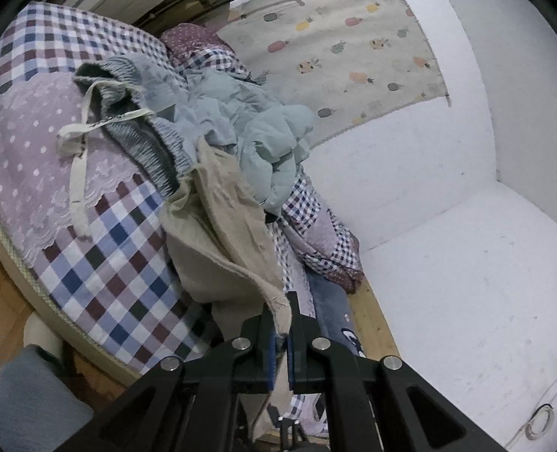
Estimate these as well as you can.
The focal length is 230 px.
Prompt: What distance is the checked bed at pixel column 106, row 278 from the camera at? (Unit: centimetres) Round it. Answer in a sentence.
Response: The checked bed at pixel column 106, row 278 is at a depth of 24 centimetres.

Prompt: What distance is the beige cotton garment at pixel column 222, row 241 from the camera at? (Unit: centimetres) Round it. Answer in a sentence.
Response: The beige cotton garment at pixel column 222, row 241 is at a depth of 48 centimetres.

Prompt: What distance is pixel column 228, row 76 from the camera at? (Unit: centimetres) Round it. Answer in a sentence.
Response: Pixel column 228, row 76 is at a depth of 82 centimetres.

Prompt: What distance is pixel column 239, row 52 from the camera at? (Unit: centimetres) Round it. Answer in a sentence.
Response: Pixel column 239, row 52 is at a depth of 118 centimetres.

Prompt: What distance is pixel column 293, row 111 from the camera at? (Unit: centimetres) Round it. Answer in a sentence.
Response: Pixel column 293, row 111 is at a depth of 89 centimetres.

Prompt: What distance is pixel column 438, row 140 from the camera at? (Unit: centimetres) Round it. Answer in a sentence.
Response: Pixel column 438, row 140 is at a depth of 150 centimetres.

